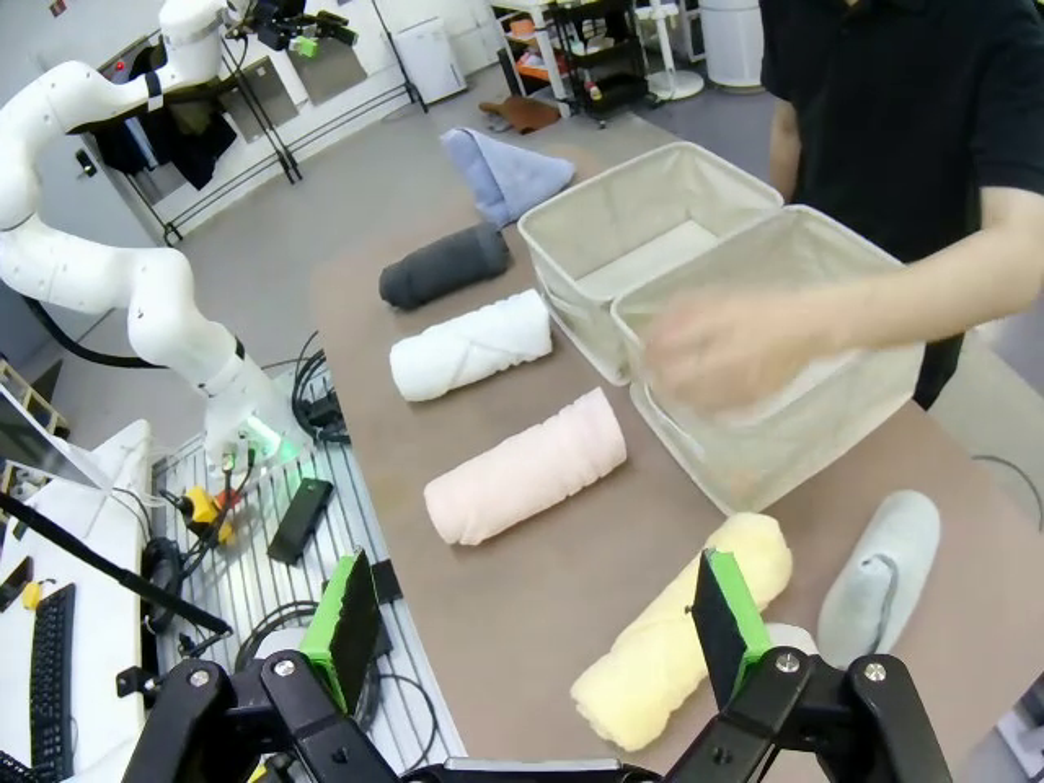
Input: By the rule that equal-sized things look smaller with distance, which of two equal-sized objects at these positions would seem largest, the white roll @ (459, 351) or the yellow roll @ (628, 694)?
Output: the yellow roll
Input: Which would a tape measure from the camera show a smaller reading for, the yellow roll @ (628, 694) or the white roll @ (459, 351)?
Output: the yellow roll
